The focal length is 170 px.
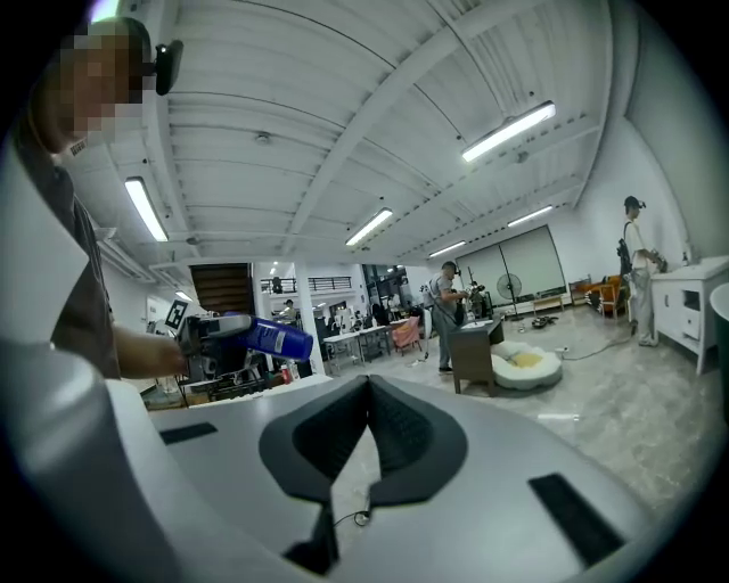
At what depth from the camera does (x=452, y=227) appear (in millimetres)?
4054

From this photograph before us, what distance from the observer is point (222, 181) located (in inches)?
57.99

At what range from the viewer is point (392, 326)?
15.678 ft

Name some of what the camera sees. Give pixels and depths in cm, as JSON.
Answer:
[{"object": "bottle", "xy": [268, 336], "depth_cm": 25.1}]

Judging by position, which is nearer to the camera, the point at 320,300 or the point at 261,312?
the point at 261,312

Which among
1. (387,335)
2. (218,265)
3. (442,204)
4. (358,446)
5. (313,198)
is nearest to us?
(358,446)

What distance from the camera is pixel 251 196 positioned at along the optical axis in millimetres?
1886

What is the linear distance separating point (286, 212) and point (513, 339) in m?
4.741

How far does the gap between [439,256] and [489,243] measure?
1623mm

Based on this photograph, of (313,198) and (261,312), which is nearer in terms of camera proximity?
(313,198)

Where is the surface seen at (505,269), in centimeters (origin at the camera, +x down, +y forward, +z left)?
(-68.7, 432.1, -415.8)

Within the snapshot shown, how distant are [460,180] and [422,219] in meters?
1.246

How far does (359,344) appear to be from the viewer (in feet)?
12.917

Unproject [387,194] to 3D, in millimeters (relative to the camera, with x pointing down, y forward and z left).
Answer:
(-1549, 2490, -339)

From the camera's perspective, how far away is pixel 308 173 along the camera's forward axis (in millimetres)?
1815

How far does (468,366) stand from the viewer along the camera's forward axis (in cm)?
163.1

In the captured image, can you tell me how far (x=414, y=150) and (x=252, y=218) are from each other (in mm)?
2514

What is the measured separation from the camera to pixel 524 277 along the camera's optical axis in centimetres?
395.2
